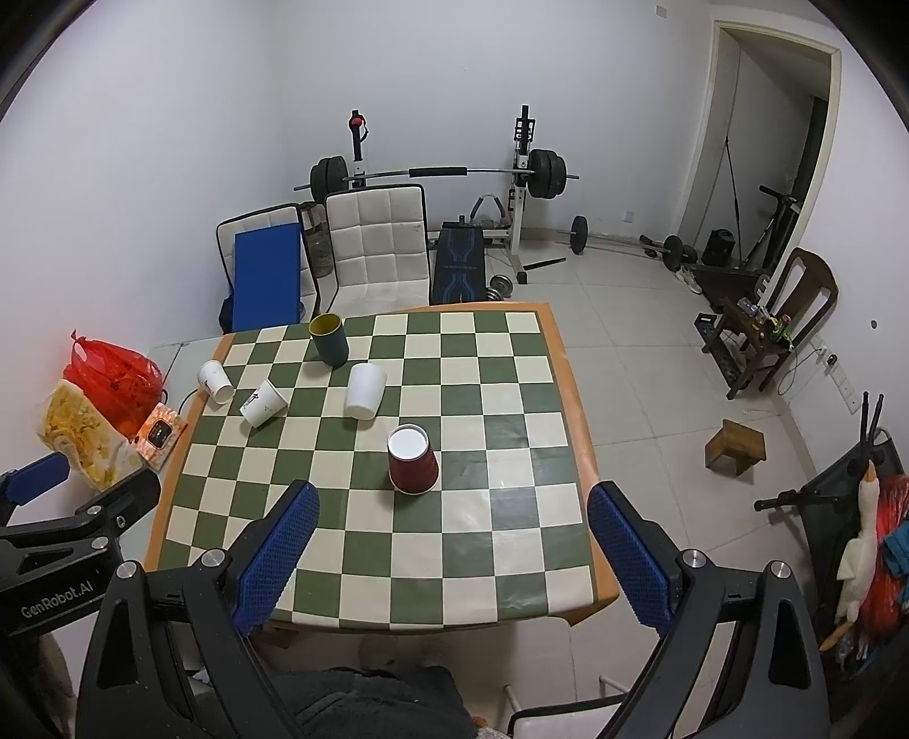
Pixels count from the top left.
How wide does the hand have to open to take the red paper cup at <413, 461>, in centimetres? A rough figure will do. Return JSON. Answer: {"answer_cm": 8}
Of the wooden stool and the plain white cup at <365, 390>, which has the smaller depth? Return JSON. Answer: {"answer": "plain white cup"}
How wide should I open the fingers to get around the plain white cup at <365, 390>, in centimetres? A rough figure will do. Return JSON. Answer: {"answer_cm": 7}
Figure out whether the checkered table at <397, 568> or the dark green cup at <330, 340> is nearer the camera. Return JSON. Answer: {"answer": "checkered table"}
Could you tell me how far apart the plain white cup at <365, 390> and the checkered table really are, in centimetres? A rough figure will do. Return JSON. Answer: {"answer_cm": 35}
Can you measure the wooden stool at <736, 447> to the dark green cup at <330, 340>, in centimetres? A rough figure will do. Return JSON. Answer: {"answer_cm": 167}
